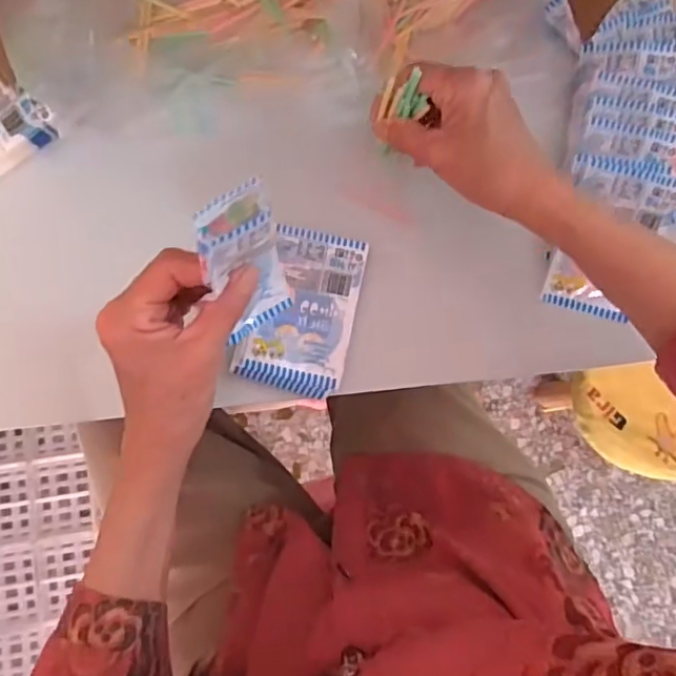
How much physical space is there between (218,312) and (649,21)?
1.270 feet

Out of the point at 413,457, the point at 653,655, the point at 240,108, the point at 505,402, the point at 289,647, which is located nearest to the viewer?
the point at 653,655

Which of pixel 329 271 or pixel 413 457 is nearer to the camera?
pixel 329 271

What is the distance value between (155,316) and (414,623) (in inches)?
9.60

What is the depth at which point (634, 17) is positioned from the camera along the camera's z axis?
0.451 metres

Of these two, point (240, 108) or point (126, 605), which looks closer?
point (126, 605)

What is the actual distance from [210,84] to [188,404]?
9.56 inches

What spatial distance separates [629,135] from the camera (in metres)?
0.425

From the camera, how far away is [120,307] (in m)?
0.310

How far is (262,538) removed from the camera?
0.525m

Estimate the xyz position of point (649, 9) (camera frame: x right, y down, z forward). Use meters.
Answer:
(0.229, -0.244, 0.452)

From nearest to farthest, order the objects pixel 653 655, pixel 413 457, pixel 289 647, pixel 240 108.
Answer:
pixel 653 655
pixel 289 647
pixel 240 108
pixel 413 457

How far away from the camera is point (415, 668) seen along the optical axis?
307mm

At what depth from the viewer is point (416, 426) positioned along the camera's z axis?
0.556 metres

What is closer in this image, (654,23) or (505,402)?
(654,23)

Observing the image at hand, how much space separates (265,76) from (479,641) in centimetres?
37.8

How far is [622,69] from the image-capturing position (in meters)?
0.433

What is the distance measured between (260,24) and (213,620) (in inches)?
18.73

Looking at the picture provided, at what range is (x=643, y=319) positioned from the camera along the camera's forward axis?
361mm

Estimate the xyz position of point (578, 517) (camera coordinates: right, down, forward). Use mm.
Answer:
(418, 312, 1106)

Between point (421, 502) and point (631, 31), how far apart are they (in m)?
0.394

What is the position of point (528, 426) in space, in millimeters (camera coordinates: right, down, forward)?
(333, 153, 1102)

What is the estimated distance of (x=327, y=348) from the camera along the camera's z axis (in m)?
0.415
